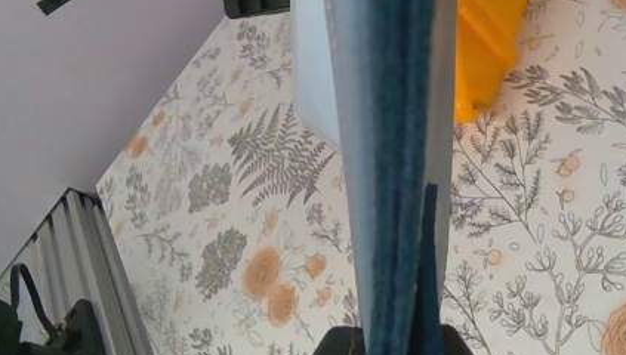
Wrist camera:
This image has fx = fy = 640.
Along the viewing direction, how far away is the surface at x=598, y=153 in centimetres? Write numbers in words.

Thirty-four centimetres.

What distance is the surface at x=128, y=241 from the camera at in centimetres? Write numbers in words.

Sixty-eight centimetres.

Find the distance between the surface at x=569, y=237 and the camera. Give it in centimetres. Write numbers in words.

Thirty-three centimetres.

What's the z-distance of the surface at x=188, y=354 from the camera in centimetres? Write numbers in words.

Fifty-two centimetres.

Which is closer: the surface at x=151, y=261, the surface at x=43, y=195?

The surface at x=151, y=261.

